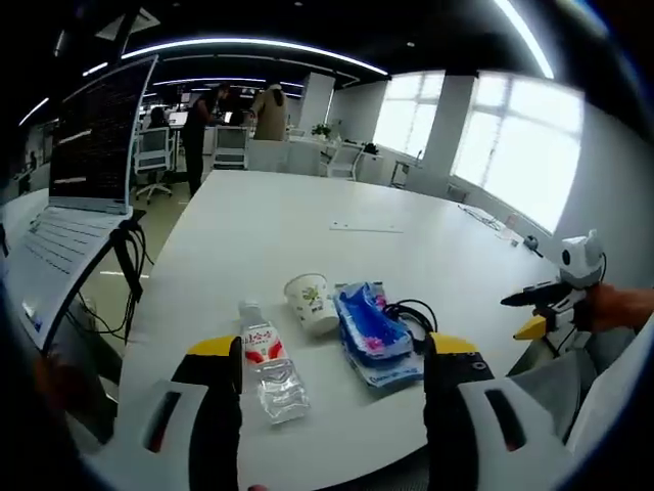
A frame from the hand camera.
How wide is the white paper cup from the gripper's point of view (cm)? Answer in a sentence.
=> The white paper cup is approximately 5.8cm in width.
Longest side of the white paper cup — how long (cm)? Answer in a sentence.
=> The length of the white paper cup is about 9.4cm.
Do you think the bottle or the white paper cup is closer to the camera? Answer in a sentence.
=> Of the bottle and the white paper cup, nearest the camera position is the bottle.
